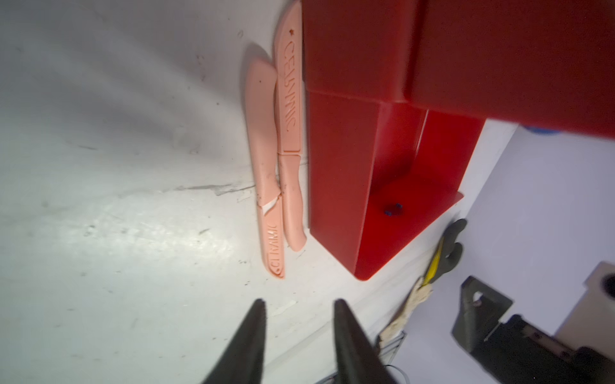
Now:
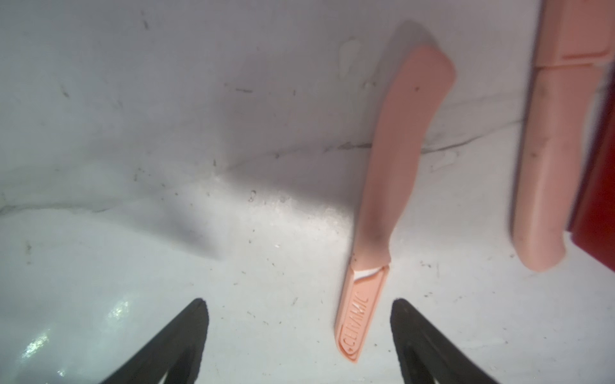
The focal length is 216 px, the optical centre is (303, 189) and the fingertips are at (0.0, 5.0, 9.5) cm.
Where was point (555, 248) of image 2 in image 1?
[301, 236]
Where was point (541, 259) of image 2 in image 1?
[297, 243]
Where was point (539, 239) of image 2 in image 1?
[293, 233]
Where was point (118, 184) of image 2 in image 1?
out of view
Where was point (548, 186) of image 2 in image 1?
[291, 206]
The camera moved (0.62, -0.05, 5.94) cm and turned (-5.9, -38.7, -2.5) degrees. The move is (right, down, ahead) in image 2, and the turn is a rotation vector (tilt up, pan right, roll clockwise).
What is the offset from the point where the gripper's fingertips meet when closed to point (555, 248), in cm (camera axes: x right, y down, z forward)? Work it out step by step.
Same point in image 1: (301, 236)
Lens distortion: small
Corrected for the turn = (301, 236) rotated by (5.9, 38.7, 2.5) degrees = (469, 225)
Shift in x = 469 - 555 = -86 px
Pixels from centre = 469 - 303 = 166 px
Depth = (focal length * move right - pixels from centre * move ahead) / shift = (216 * 0.62 - 166 * 5.94) / (-86) = (133.92 - 986.04) / (-86) = -852.12 / (-86) = 9.9 cm
Right of the camera: about 11.6 cm
Down from the camera: about 2.5 cm
Offset = (right, down, depth) - fingertips = (11.6, 2.5, 9.9) - (0.0, 5.0, 9.5) = (11.6, -2.5, 0.4) cm
Would closing now pinch that exact spot? no
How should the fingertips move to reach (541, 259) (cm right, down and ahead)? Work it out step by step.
Same point in image 1: (297, 243)
Lens distortion: small
Corrected for the turn = (297, 243) rotated by (5.9, 38.7, 2.5) degrees = (462, 233)
Shift in x = 462 - 541 = -79 px
Pixels from centre = 462 - 303 = 159 px
Depth = (focal length * move right - pixels from centre * move ahead) / shift = (216 * 0.62 - 159 * 5.94) / (-79) = (133.92 - 944.46) / (-79) = -810.54 / (-79) = 10.3 cm
Right of the camera: about 11.4 cm
Down from the camera: about 3.1 cm
Offset = (right, down, depth) - fingertips = (11.4, 3.1, 10.3) - (0.0, 5.0, 9.5) = (11.4, -1.9, 0.8) cm
Would closing now pinch that exact spot? no
